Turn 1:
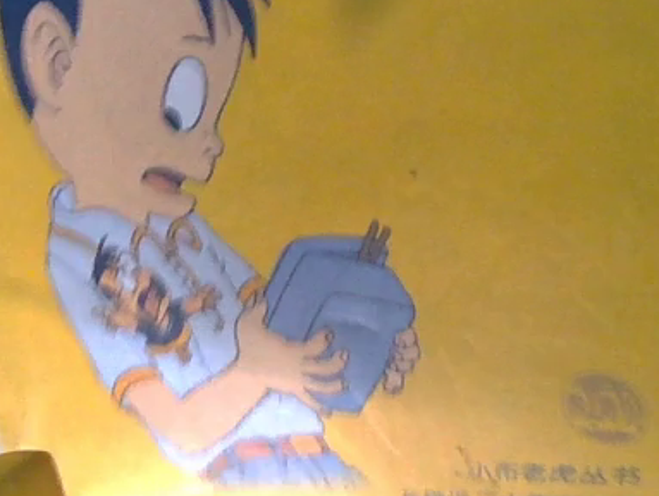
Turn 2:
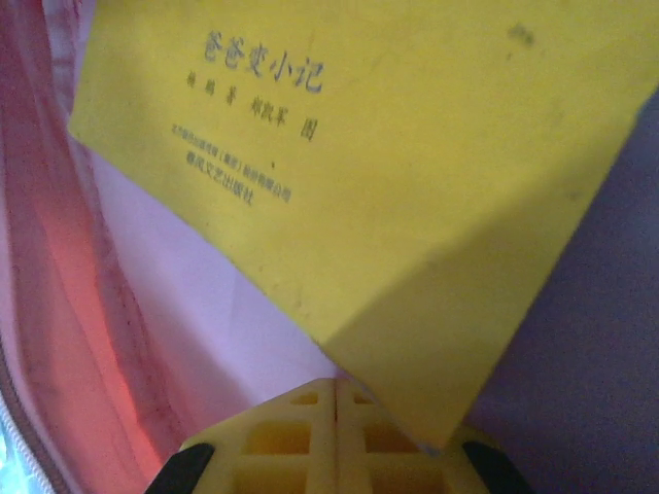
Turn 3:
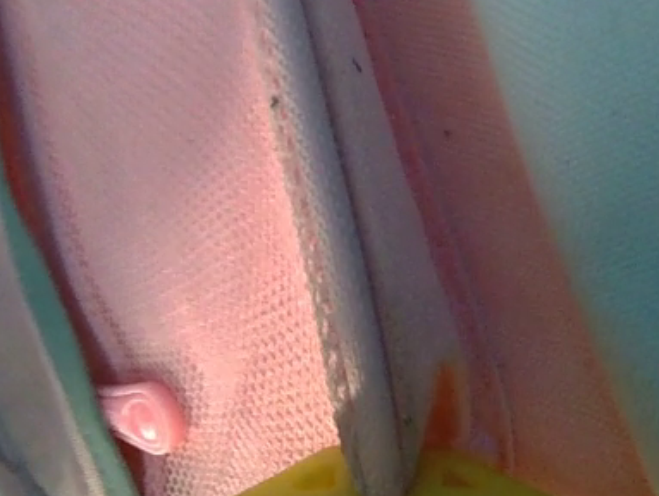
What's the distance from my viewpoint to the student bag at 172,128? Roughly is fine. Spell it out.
Eleven centimetres
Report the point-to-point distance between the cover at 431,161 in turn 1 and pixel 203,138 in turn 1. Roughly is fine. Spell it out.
Three centimetres
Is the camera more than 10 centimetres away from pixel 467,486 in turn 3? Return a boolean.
False
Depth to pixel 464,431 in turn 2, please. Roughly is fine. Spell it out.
Seven centimetres
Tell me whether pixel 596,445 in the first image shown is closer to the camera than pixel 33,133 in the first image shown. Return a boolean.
True
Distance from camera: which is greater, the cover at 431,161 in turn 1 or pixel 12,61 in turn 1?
Pixel 12,61 in turn 1
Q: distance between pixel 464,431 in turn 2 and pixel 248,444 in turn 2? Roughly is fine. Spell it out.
Four centimetres
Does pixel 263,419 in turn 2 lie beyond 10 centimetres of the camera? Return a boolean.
False
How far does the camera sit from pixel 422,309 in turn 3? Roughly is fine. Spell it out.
Nine centimetres
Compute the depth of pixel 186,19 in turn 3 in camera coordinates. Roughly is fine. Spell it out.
Ten centimetres
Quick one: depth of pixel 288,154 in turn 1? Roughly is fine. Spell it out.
Nine centimetres
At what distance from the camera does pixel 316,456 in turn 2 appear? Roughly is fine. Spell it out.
Six centimetres
